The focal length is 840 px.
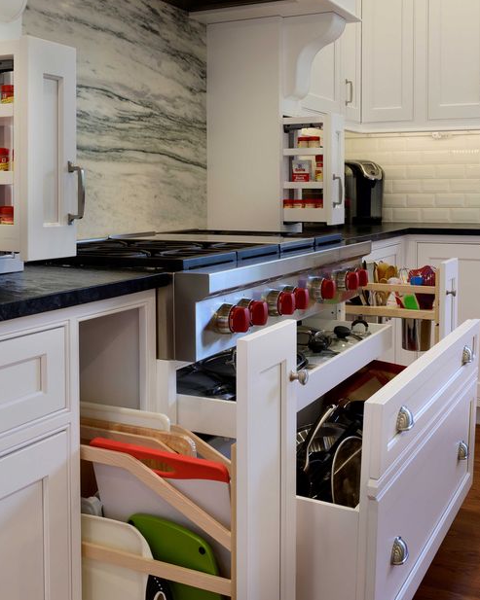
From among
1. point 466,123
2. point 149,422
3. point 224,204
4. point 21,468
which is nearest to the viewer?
point 21,468

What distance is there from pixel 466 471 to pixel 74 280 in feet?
4.25

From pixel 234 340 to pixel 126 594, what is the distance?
61 centimetres

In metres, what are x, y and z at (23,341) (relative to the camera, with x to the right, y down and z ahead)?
(-0.35, 0.07, 1.34)

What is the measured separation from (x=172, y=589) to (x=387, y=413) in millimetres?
500

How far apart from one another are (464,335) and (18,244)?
44.8 inches

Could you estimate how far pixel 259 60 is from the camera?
3.13 metres

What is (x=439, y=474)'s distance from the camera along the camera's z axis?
1953 millimetres

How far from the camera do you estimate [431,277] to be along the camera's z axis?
267 cm

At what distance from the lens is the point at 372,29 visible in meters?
4.10

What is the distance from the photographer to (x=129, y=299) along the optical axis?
5.40 feet

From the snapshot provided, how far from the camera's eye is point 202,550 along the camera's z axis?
4.72ft

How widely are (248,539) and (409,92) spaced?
10.3 ft

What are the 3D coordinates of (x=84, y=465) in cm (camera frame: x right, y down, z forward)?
(-32, 34, 169)

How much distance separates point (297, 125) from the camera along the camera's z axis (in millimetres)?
3149

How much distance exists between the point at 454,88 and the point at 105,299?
9.51 feet

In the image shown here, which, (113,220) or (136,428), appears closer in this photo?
(136,428)

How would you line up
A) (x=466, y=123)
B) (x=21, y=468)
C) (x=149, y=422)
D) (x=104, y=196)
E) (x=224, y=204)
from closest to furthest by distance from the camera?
(x=21, y=468) < (x=149, y=422) < (x=104, y=196) < (x=224, y=204) < (x=466, y=123)

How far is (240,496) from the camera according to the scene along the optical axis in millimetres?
1335

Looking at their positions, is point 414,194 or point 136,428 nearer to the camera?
point 136,428

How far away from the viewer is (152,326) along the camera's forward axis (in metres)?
1.73

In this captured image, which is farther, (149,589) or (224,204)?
(224,204)

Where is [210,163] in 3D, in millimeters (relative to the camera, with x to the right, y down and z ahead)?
(-114, -528, 3254)
